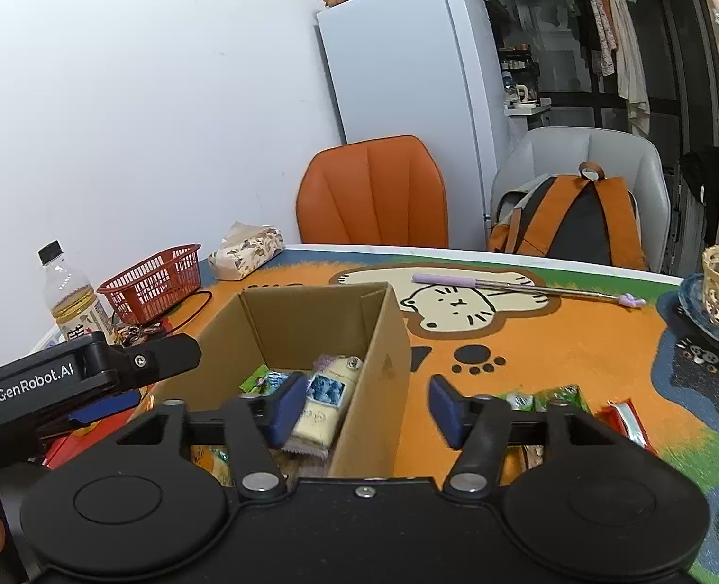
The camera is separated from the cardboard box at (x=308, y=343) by 35 cm.
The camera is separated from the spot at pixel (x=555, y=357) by 31 cm.
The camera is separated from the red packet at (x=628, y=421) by 20 cm.
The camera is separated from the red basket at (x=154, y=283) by 57 cm.
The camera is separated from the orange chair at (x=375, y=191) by 113 cm.
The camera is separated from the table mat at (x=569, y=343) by 32 cm.
